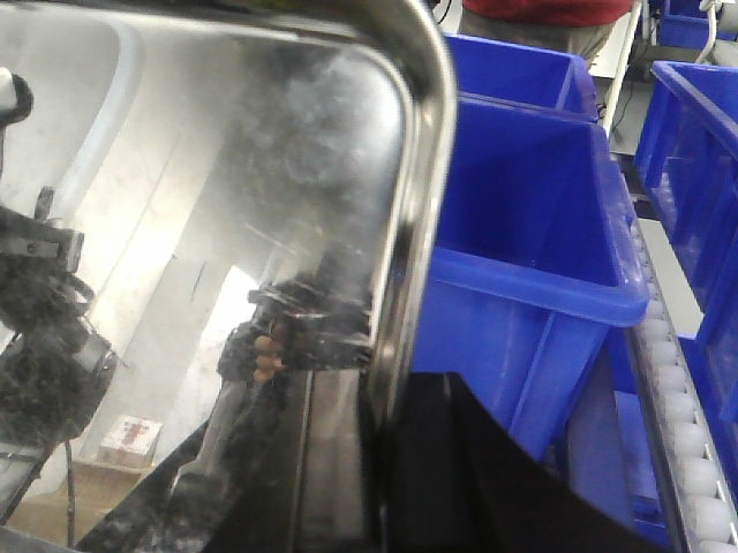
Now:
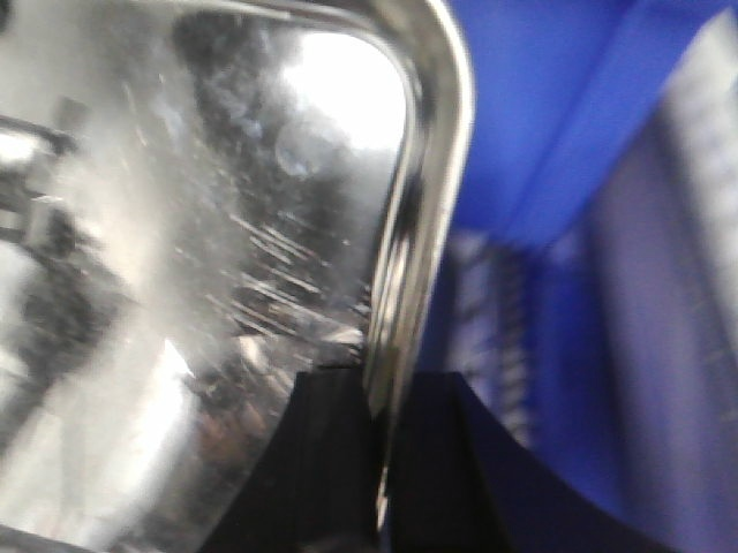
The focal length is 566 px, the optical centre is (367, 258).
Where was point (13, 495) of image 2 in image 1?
out of view
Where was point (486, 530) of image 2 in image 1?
on the gripper
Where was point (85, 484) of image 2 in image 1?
out of view
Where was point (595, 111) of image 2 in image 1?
[534, 368]
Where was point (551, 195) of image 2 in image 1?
[519, 424]
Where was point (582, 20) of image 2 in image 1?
[512, 316]
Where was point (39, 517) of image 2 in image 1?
out of view
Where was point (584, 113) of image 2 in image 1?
[527, 369]
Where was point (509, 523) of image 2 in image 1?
on the gripper
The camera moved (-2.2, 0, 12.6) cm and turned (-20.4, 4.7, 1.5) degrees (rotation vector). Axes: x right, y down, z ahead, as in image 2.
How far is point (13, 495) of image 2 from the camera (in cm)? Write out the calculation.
Same point in image 1: out of view, so can't triangulate
Depth by eye ≈ 16.0 cm
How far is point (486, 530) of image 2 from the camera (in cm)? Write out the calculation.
Same point in image 1: it moves with the camera, so can't triangulate
Depth by eye ≈ 7.0 cm
